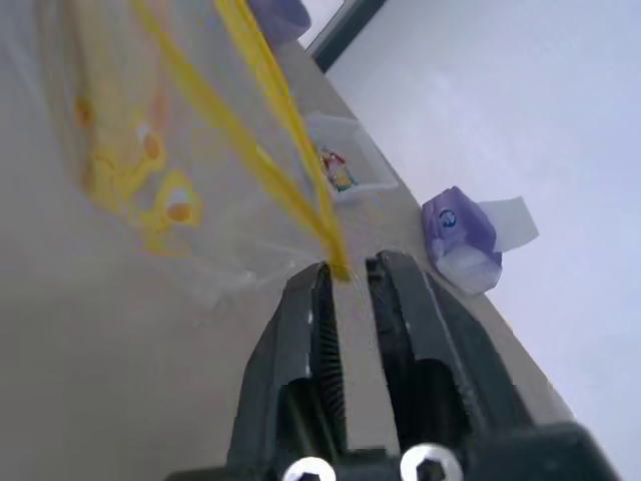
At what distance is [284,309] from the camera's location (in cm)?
7.7

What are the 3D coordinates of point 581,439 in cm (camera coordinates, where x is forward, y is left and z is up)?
(4.7, -3.2, -2.4)

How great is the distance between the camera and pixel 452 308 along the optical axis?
7.1cm

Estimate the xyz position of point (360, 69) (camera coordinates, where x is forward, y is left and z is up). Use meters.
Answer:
(0.827, -0.090, 0.359)

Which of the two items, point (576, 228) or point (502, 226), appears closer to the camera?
point (502, 226)

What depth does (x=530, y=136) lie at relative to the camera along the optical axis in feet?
2.230

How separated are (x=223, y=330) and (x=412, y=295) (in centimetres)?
19.4

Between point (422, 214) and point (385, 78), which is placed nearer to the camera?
point (422, 214)

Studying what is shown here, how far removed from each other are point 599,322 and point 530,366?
9.01 inches

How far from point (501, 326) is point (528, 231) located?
14.9 cm

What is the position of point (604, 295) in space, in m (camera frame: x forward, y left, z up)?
(0.660, -0.487, -0.094)

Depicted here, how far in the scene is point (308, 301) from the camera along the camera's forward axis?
7.7 cm

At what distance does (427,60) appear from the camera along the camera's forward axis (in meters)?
0.761

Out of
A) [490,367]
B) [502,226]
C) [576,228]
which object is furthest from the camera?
[576,228]

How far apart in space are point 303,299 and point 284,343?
0.011 meters

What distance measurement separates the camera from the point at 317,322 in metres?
0.074

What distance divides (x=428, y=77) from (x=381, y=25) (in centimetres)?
15.0

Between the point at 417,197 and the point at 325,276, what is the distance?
75.7 cm

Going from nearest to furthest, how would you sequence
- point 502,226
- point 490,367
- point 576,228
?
1. point 490,367
2. point 502,226
3. point 576,228

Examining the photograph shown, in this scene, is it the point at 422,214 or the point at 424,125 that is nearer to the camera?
the point at 422,214

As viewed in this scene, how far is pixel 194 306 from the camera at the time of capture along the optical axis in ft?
0.783

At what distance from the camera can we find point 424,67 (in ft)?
2.514

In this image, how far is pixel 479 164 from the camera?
2.430ft
